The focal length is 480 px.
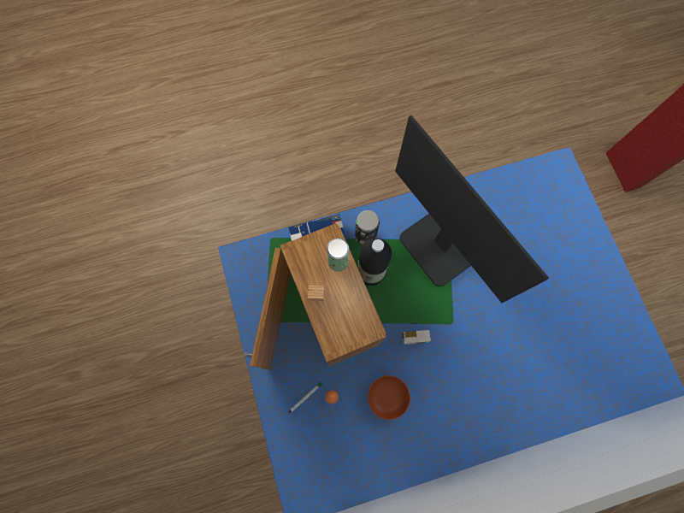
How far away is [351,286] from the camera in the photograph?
1.251 metres

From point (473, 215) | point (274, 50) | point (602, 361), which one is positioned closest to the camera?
point (473, 215)

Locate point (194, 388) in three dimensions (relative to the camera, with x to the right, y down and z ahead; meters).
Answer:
(-0.666, 0.597, 2.162)

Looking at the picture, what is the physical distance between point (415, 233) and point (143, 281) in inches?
55.47

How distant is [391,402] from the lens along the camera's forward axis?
4.717ft

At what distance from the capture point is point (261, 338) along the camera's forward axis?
1216mm

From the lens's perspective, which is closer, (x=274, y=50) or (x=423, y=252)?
(x=423, y=252)

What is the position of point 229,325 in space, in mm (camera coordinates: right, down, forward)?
(-526, 322, 2237)

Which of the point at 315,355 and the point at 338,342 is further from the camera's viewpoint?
the point at 315,355

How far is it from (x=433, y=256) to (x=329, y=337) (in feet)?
1.673

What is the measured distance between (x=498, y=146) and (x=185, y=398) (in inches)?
77.36

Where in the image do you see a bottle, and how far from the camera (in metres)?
(374, 261), 1.288 metres

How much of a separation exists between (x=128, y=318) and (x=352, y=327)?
1.453m

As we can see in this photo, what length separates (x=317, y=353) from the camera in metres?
1.479

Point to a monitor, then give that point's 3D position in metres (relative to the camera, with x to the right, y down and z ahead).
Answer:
[458, 224], at (0.317, -0.087, 1.298)

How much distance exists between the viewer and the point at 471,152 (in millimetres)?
2473

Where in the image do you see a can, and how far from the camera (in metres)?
[338, 254], 1.135 metres

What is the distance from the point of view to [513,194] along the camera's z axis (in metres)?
1.619

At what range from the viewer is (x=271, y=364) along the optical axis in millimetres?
1455

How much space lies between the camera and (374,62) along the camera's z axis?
2613 mm

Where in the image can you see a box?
(415, 337)
